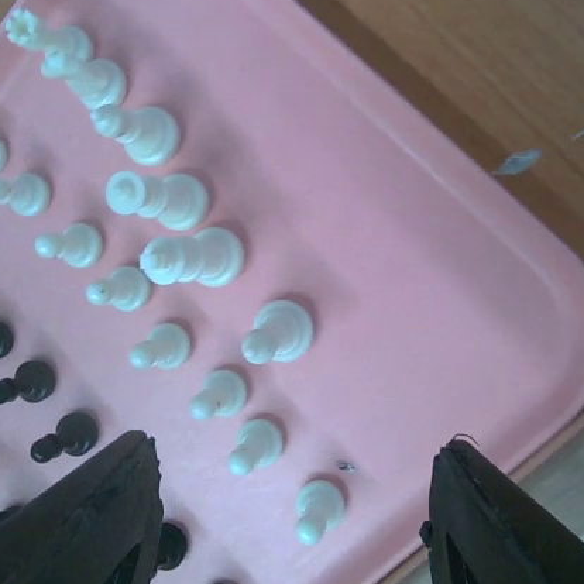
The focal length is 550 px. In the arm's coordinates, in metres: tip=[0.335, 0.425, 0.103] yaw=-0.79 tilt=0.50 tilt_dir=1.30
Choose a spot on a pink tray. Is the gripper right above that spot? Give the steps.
Pink tray: pixel (460, 320)
Going straight down, the gripper lands at: (370, 374)
Error right in the image ≈ 0.027 m
Error up in the image ≈ 0.019 m
Image right, in the arm's axes = (cos(yaw), sin(yaw)) = (cos(-0.79), sin(-0.79)) = (0.704, -0.710)
Image up, in the arm's axes = (-sin(yaw), cos(yaw)) = (0.710, 0.704)
Move = error right * image right + error up * image up = 0.027 * (0.704, -0.710) + 0.019 * (0.710, 0.704) = (0.032, -0.006) m
Target = tip + move = (0.335, 0.425) + (0.032, -0.006) = (0.367, 0.419) m
Distance to move = sqrt(0.032^2 + (-0.006)^2) = 0.033 m
Lined up (within 0.02 m)? 0.033 >= 0.02, so no
